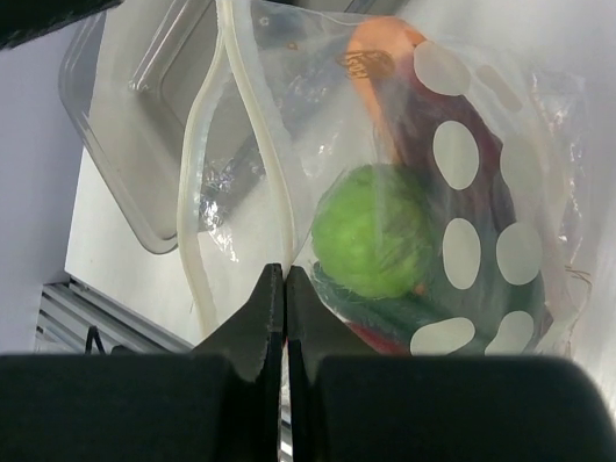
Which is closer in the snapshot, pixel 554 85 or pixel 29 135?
pixel 554 85

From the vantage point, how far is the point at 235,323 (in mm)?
97

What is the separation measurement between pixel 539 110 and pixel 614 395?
206 millimetres

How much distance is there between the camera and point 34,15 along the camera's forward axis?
191 mm

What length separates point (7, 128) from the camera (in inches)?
24.04

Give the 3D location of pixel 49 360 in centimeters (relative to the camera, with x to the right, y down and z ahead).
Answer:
(-2.0, 1.0, 3.4)

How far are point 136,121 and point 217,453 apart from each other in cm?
59.6

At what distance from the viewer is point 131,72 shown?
0.586 meters

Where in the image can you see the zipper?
(188, 201)

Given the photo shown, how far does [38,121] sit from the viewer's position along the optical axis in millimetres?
643

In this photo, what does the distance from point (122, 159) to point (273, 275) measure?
0.431 m

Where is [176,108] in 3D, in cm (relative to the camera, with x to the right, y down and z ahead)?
(-16.4, -15.2, 55.3)

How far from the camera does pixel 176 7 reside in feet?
1.796

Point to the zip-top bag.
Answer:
(473, 166)

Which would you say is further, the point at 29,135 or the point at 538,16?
the point at 29,135

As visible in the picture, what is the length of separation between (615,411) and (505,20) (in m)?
0.296

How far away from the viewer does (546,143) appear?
0.331m

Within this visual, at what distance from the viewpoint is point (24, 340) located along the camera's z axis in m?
0.721
